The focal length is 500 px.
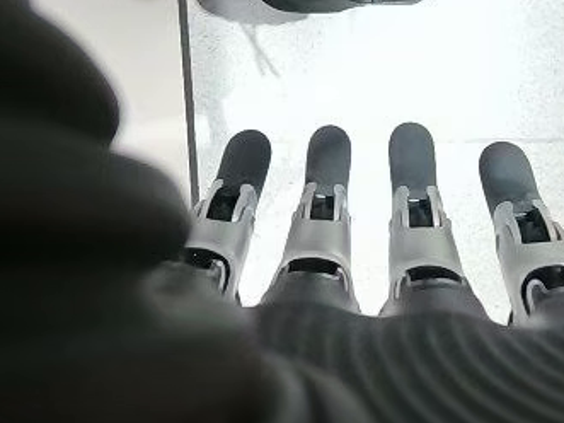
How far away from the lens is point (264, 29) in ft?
1.62

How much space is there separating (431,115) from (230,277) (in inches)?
17.67

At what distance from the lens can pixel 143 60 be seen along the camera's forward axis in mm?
365

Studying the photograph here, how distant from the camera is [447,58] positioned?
18.94 inches

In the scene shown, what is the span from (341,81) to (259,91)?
85 millimetres

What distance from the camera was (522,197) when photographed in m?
0.11

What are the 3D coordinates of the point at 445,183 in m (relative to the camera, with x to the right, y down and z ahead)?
(0.173, -0.029, 0.520)

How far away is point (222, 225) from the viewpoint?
0.11 meters

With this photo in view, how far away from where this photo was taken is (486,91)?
48.6 centimetres

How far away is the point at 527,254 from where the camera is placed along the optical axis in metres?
0.10

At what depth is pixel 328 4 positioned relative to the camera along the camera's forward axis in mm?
456

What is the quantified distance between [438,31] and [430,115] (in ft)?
0.28

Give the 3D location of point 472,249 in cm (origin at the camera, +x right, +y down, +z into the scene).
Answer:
(20.6, 4.1, 53.8)

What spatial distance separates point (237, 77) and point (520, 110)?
292 mm

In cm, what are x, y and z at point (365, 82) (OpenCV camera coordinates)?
(8.5, -13.1, 49.8)

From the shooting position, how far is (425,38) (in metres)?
0.48
